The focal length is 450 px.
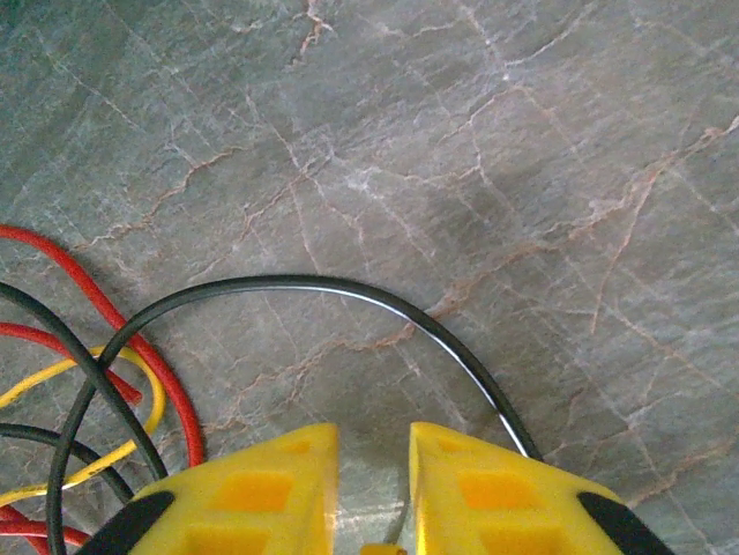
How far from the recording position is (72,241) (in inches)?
4.60

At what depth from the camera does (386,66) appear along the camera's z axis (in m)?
0.092

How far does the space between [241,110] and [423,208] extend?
1.85 inches

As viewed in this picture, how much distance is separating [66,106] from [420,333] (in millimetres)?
105

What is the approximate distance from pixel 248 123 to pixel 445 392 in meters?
0.073

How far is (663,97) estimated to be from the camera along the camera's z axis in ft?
0.265

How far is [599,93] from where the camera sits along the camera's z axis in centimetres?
8.3

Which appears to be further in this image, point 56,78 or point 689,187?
point 56,78

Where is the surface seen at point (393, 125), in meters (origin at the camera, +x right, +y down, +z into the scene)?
(0.004, -0.031, 0.093)

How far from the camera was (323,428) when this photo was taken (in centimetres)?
8.6

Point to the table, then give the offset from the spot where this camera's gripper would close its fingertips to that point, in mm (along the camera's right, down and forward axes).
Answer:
(520, 152), offset (28, -59, -6)

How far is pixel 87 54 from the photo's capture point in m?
0.110

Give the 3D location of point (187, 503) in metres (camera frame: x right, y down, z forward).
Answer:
(-0.026, 0.031, 0.061)

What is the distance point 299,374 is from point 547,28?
88 millimetres

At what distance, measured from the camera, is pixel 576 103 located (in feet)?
0.277

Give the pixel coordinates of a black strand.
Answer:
(348, 290)

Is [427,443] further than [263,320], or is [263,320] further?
[263,320]

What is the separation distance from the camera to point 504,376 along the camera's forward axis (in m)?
0.093
